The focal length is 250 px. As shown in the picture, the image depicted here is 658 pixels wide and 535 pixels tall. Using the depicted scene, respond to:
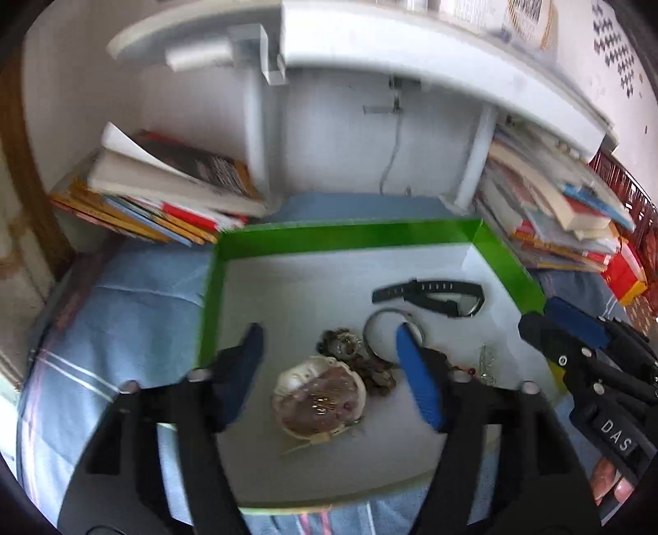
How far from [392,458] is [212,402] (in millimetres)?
147

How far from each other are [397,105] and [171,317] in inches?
15.49

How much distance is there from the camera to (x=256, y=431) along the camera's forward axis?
147 mm

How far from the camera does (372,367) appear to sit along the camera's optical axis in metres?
0.190

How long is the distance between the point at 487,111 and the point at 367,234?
0.963 feet

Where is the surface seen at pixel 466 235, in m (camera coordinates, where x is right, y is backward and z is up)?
(0.156, -0.255, 0.029)

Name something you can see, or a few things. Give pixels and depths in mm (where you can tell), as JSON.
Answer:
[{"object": "green box", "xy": [350, 239], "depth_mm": 232}, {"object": "beaded ring", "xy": [339, 345]}]

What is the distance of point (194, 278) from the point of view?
0.828 feet

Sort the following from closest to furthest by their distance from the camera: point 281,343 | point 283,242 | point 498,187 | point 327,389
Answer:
point 327,389
point 281,343
point 283,242
point 498,187

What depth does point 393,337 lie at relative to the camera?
21.9cm

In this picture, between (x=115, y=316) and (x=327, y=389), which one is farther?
(x=115, y=316)

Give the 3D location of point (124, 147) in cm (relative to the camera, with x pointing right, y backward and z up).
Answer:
(-20.0, -16.8, 11.2)

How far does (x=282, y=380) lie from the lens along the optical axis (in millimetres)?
151

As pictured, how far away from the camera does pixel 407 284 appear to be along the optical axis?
0.772 feet

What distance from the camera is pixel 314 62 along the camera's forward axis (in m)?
0.082

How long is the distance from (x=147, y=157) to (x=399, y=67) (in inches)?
9.18

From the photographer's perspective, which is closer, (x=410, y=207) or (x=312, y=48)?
(x=312, y=48)

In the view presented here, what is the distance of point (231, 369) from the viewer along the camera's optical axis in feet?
0.264
